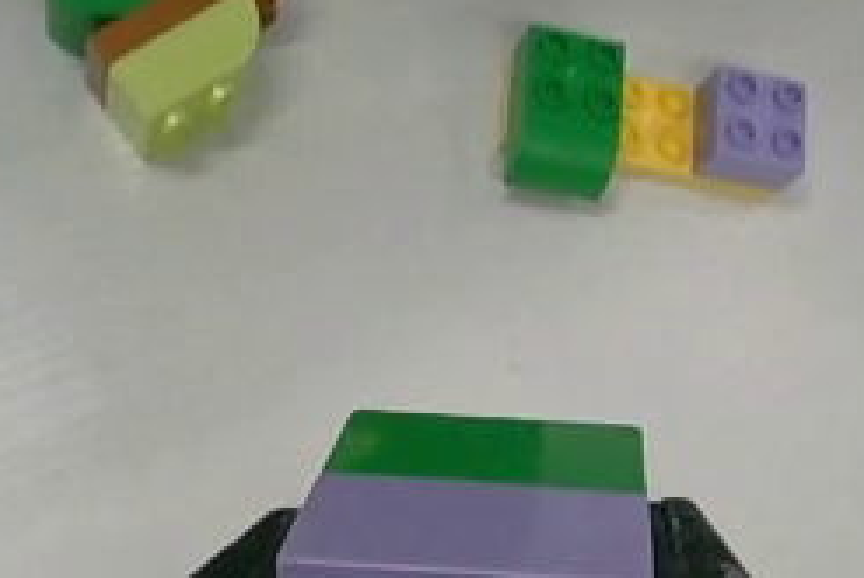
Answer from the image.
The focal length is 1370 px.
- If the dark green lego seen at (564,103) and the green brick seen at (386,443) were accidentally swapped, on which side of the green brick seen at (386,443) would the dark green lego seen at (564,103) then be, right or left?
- left
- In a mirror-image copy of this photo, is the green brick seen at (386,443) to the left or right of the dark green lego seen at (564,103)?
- right
